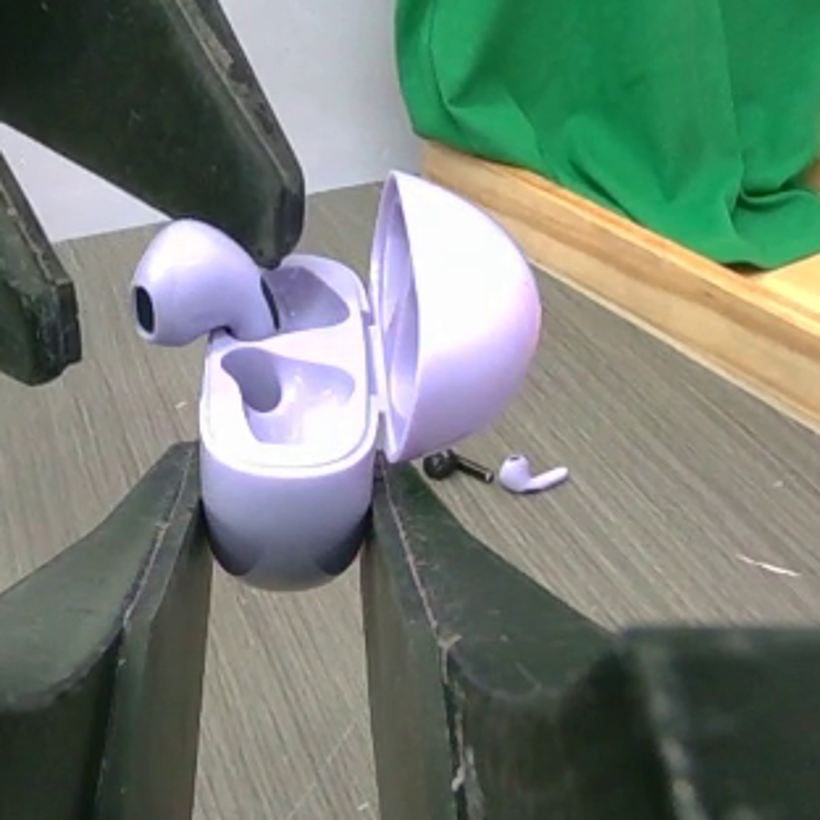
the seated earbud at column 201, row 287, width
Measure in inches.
0.6 in
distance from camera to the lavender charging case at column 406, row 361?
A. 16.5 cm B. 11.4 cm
B. 11.4 cm
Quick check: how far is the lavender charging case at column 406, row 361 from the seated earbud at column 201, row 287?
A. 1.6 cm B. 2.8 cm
B. 2.8 cm
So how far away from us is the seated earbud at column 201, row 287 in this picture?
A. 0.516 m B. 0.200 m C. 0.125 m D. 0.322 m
C. 0.125 m
